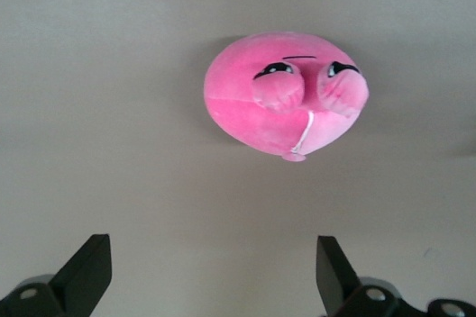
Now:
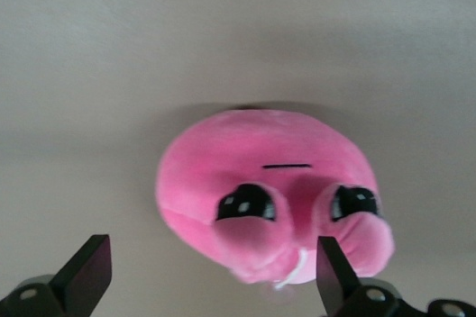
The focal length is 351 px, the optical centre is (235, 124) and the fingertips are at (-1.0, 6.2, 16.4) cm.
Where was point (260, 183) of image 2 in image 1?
[282, 61]
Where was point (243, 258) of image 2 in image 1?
[274, 93]
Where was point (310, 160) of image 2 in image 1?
[315, 54]
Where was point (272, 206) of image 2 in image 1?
[291, 69]
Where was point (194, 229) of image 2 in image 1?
[235, 108]
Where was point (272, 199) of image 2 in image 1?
[291, 66]
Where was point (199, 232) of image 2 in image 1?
[239, 110]
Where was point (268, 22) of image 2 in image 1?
out of view
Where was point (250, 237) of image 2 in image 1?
[277, 80]
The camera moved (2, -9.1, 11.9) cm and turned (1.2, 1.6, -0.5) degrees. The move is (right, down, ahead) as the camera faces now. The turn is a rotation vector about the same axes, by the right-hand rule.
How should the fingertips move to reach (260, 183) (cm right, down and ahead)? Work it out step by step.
Match in image 1: (282, 61)
Lens distortion: small
Corrected for the turn = (282, 61) rotated by (-1.2, -1.6, 0.5) degrees = (272, 69)
Disparity in y = 69 - 183 = -114 px
Pixels from centre = 69 - 124 = -55 px
Depth = (focal length * move down - pixels from centre * move ahead) / disparity = (351 * (-9.1) - (-55) * 11.9) / (-114) = (-3194.1 - (-654.5)) / (-114) = -2539.6 / (-114) = 22.3 cm
Right of the camera = (x - centre x) * depth / focal length = (260 - 235) * 22.3 / 351 = 1.6 cm
Down from the camera = (y - centre y) * depth / focal length = (183 - 124) * 22.3 / 351 = 3.7 cm
From the fingertips = (right, down, depth) - fingertips = (1.6, 3.7, 22.3) - (-1.0, 6.2, 16.4) = (2.6, -2.5, 5.9) cm
Between the fingers? no
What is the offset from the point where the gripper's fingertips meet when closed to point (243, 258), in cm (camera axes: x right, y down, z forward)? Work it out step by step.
Match in image 1: (274, 93)
Lens distortion: small
Corrected for the turn = (274, 93) rotated by (-1.2, -1.6, 0.5) degrees = (264, 101)
Disparity in y = 101 - 258 = -157 px
Pixels from centre = 101 - 124 = -23 px
Depth = (focal length * move down - pixels from centre * move ahead) / disparity = (351 * (-9.1) - (-23) * 11.9) / (-157) = (-3194.1 - (-273.7)) / (-157) = -2920.4 / (-157) = 18.6 cm
Right of the camera = (x - centre x) * depth / focal length = (243 - 235) * 18.6 / 351 = 0.4 cm
Down from the camera = (y - centre y) * depth / focal length = (258 - 124) * 18.6 / 351 = 7.1 cm
From the fingertips = (right, down, depth) - fingertips = (0.4, 7.1, 18.6) - (-1.0, 6.2, 16.4) = (1.4, 0.9, 2.2) cm
Between the fingers? no
